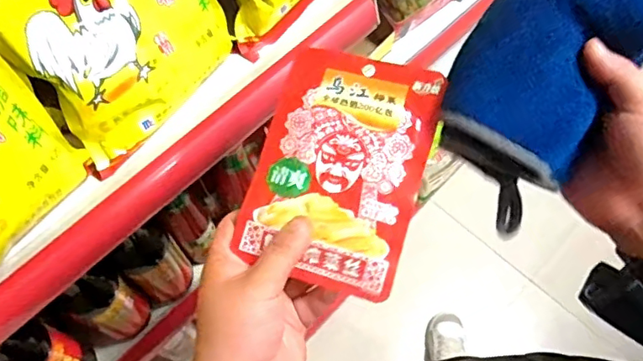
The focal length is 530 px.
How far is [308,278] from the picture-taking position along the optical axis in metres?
0.35

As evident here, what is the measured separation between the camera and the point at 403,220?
0.36 meters

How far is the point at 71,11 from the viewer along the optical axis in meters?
0.37

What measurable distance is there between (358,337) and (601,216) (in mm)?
1191

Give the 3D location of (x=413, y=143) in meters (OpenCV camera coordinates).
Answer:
(0.063, -0.025, 0.364)

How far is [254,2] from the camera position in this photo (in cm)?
46.1

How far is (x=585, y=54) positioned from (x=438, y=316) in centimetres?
119.1

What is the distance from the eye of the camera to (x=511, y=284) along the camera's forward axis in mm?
1494

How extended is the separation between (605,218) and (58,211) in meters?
0.40

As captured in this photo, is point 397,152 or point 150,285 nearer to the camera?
point 397,152

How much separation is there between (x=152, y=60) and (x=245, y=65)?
9.4 centimetres

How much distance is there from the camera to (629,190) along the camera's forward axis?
0.33m

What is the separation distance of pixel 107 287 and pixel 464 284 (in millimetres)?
1152

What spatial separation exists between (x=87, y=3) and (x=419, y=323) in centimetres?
131.6

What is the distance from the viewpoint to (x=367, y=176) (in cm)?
36.0

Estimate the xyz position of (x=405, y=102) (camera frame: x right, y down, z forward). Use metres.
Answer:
(0.058, -0.054, 0.370)

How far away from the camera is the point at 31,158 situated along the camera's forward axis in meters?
0.38

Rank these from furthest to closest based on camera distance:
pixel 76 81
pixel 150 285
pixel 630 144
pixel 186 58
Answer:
pixel 150 285 > pixel 186 58 > pixel 76 81 > pixel 630 144

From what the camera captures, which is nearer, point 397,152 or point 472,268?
point 397,152

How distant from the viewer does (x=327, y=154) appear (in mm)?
367

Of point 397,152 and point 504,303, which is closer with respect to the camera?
point 397,152

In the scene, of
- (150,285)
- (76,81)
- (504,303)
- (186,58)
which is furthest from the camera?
(504,303)

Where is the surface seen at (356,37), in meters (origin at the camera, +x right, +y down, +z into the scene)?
(0.035, -0.142, 0.530)
